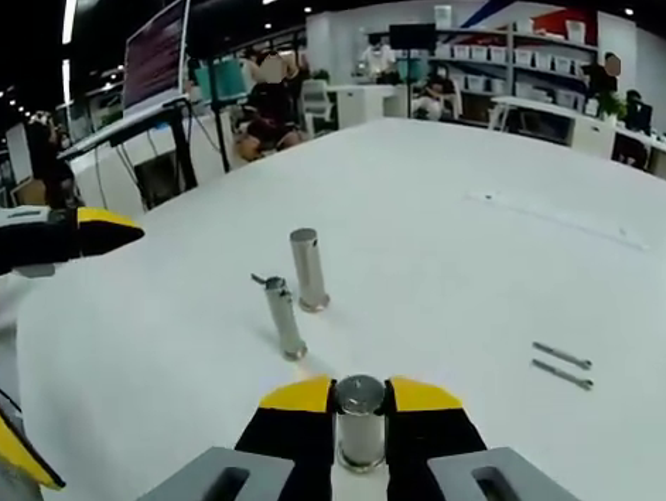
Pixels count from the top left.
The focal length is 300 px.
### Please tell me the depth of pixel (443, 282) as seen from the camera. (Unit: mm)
245 mm

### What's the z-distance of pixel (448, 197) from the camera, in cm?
38.9 cm

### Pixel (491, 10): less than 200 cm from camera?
no

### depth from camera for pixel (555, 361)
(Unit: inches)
6.2 in

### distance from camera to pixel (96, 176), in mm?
1420 mm

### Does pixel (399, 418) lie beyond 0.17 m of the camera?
no

